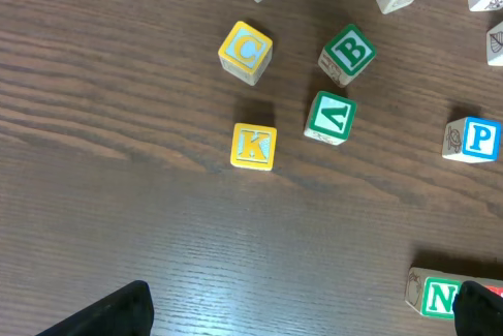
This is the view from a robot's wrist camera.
Question: What depth does the camera see the block located at x=247, y=49 at?
Options: 240 mm | 116 mm
Answer: 240 mm

Question: Could you tell me the width of the yellow-topped cube located at x=253, y=140?
Options: 14 mm | 3 mm | 6 mm | 29 mm
Answer: 29 mm

Question: Say the depth of the yellow-topped cube located at x=253, y=140.
Options: 525 mm | 239 mm | 355 mm | 779 mm
Answer: 239 mm

